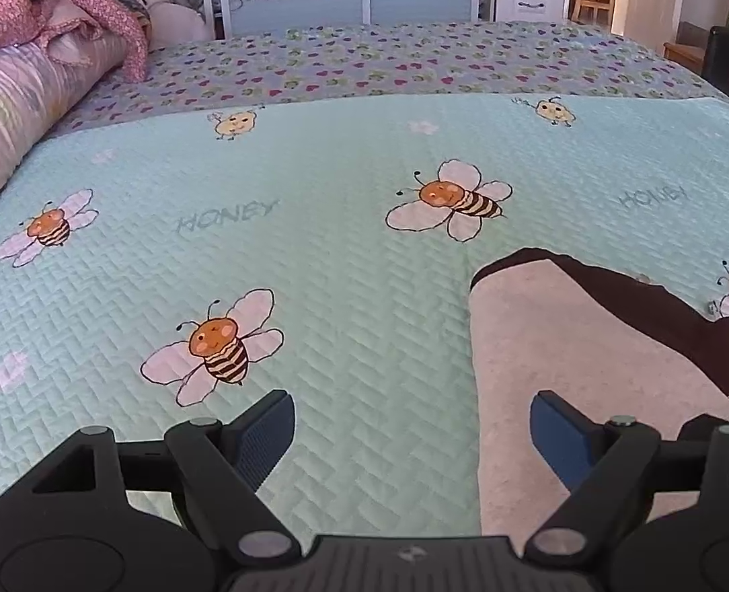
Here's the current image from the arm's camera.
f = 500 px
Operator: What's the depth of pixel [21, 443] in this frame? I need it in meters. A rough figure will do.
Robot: Depth: 0.36 meters.
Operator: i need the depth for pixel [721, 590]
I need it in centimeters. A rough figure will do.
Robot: It's 4 centimeters away.
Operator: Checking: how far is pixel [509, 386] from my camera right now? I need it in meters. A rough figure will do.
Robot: The camera is 0.31 meters from pixel [509, 386].
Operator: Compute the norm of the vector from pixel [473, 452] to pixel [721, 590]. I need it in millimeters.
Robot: Estimated: 311 millimeters.
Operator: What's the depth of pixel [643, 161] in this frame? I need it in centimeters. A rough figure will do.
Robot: That's 66 centimeters.
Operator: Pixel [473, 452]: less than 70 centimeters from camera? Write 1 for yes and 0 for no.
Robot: 1
